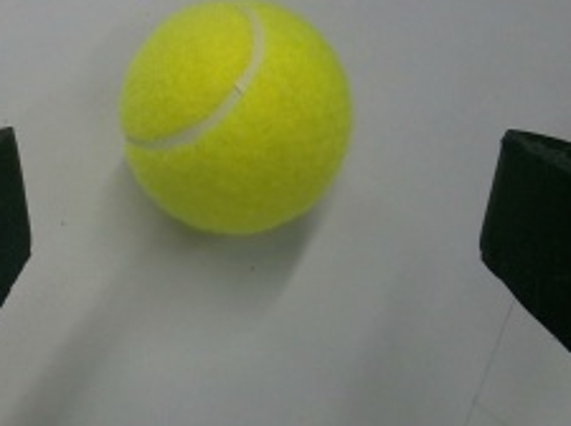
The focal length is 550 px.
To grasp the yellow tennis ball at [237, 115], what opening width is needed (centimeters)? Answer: 6.1 centimeters.
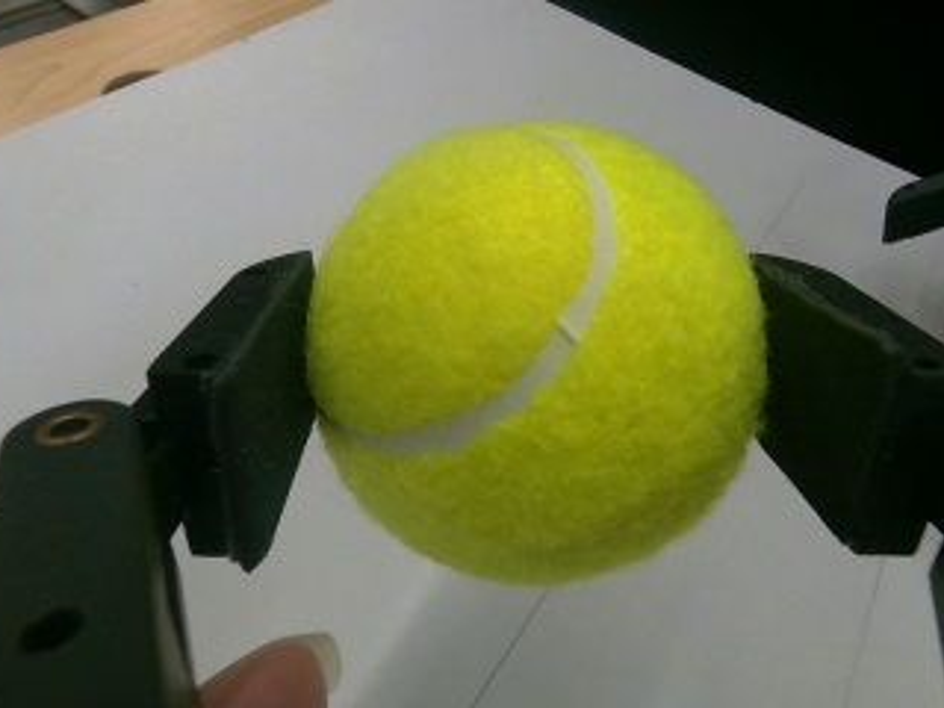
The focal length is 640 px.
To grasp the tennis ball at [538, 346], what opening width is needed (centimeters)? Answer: 6.7 centimeters.
